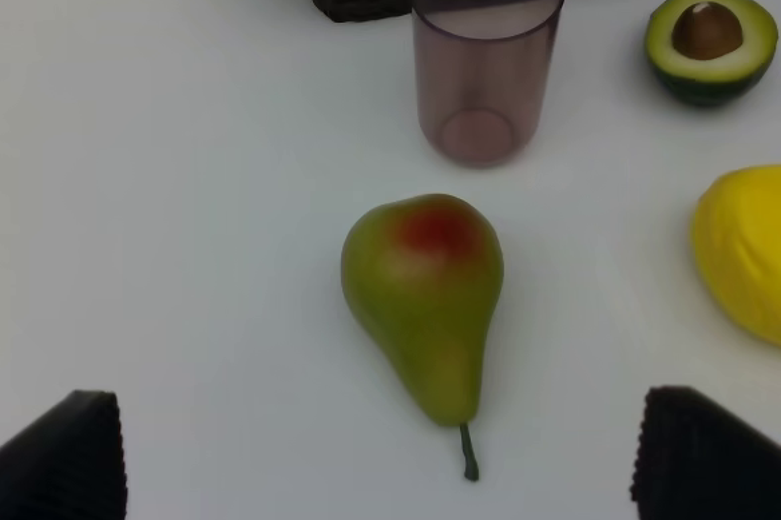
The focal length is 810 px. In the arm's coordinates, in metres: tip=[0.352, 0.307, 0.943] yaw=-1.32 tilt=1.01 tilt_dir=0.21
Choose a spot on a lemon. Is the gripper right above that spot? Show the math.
Lemon: pixel (737, 213)
Spot straight below the gripper: below the picture
Offset right in the picture: about 0.169 m
Offset up in the picture: about 0.154 m
Picture right, in the arm's axes = (cos(yaw), sin(yaw)) = (cos(-1.32), sin(-1.32)) = (0.248, -0.969)
Picture up, in the arm's axes = (-sin(yaw), cos(yaw)) = (0.969, 0.248)
Move = offset right * picture right + offset up * picture up = 0.169 * (0.248, -0.969) + 0.154 * (0.969, 0.248) = (0.191, -0.126) m
Target = tip + move = (0.352, 0.307) + (0.191, -0.126) = (0.543, 0.181) m
Length of the move = sqrt(0.191^2 + (-0.126)^2) = 0.229 m
Lined up (within 0.02 m)? 0.229 >= 0.02, so no
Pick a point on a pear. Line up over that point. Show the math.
Pear: pixel (423, 266)
Spot straight below the gripper: below the picture
Offset right in the picture: about 0.035 m
Offset up in the picture: about 0.127 m
Picture right, in the arm's axes = (cos(yaw), sin(yaw)) = (cos(-1.32), sin(-1.32)) = (0.248, -0.969)
Picture up, in the arm's axes = (-sin(yaw), cos(yaw)) = (0.969, 0.248)
Move = offset right * picture right + offset up * picture up = 0.035 * (0.248, -0.969) + 0.127 * (0.969, 0.248) = (0.132, -0.002) m
Target = tip + move = (0.352, 0.307) + (0.132, -0.002) = (0.484, 0.305) m
Length of the move = sqrt(0.132^2 + (-0.002)^2) = 0.132 m
Lined up before the move (within 0.02 m)? 0.132 >= 0.02, so no
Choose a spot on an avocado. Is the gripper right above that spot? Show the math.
Avocado: pixel (710, 39)
Spot straight below the gripper: below the picture
Offset right in the picture: about 0.187 m
Offset up in the picture: about 0.264 m
Picture right, in the arm's axes = (cos(yaw), sin(yaw)) = (cos(-1.32), sin(-1.32)) = (0.248, -0.969)
Picture up, in the arm's axes = (-sin(yaw), cos(yaw)) = (0.969, 0.248)
Move = offset right * picture right + offset up * picture up = 0.187 * (0.248, -0.969) + 0.264 * (0.969, 0.248) = (0.302, -0.116) m
Target = tip + move = (0.352, 0.307) + (0.302, -0.116) = (0.654, 0.191) m
Length of the move = sqrt(0.302^2 + (-0.116)^2) = 0.324 m
Lined up (within 0.02 m)? 0.324 >= 0.02, so no
